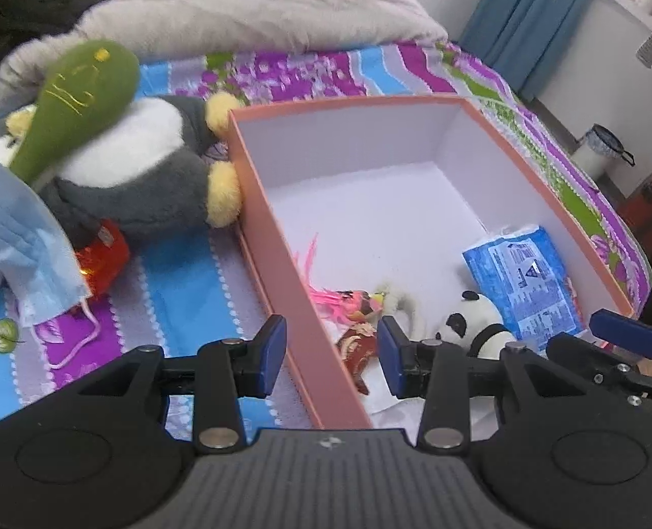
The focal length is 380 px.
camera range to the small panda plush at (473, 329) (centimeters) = 32.4
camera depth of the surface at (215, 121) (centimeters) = 35.0
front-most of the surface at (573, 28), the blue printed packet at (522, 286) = blue printed packet at (522, 286)
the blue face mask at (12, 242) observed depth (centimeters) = 25.7
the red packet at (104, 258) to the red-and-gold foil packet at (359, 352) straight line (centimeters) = 24.0
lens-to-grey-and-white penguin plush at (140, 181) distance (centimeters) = 28.9
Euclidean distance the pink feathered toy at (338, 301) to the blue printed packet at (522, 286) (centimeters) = 20.2
